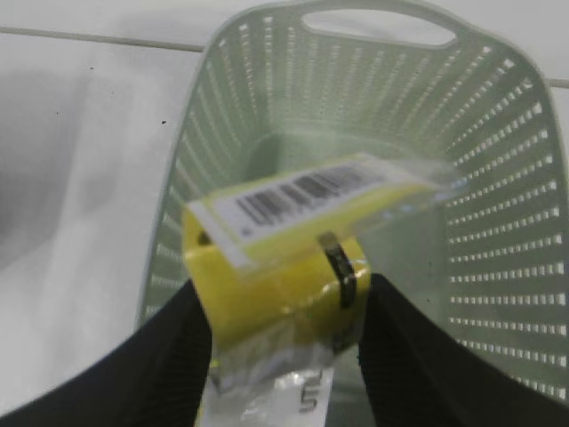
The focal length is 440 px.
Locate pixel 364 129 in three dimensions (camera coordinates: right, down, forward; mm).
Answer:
(46, -40, 258)

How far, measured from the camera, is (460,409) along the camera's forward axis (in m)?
0.063

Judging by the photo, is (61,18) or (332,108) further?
(61,18)

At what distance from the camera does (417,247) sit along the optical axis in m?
0.251

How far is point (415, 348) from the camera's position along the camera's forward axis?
0.267 ft

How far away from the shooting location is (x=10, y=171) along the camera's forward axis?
0.250 metres

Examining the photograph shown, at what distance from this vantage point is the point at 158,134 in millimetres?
261

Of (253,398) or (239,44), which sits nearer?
(253,398)

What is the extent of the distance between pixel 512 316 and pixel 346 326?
0.122 meters

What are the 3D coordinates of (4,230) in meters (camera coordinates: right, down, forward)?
(-0.155, 0.019, 0.242)

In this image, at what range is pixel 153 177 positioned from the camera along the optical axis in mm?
254

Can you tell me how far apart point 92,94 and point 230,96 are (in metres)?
0.107

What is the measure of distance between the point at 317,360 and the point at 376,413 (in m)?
0.018

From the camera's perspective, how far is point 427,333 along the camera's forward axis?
3.42 inches

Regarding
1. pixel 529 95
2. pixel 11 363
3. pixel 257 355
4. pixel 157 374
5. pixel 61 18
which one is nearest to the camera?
pixel 157 374

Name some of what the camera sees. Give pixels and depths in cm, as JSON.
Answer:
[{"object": "sage-green basket", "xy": [497, 205], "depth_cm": 20.6}, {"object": "waste paper", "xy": [276, 267], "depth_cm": 9.4}]

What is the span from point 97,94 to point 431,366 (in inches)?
9.91

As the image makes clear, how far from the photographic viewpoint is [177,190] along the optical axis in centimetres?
17.3
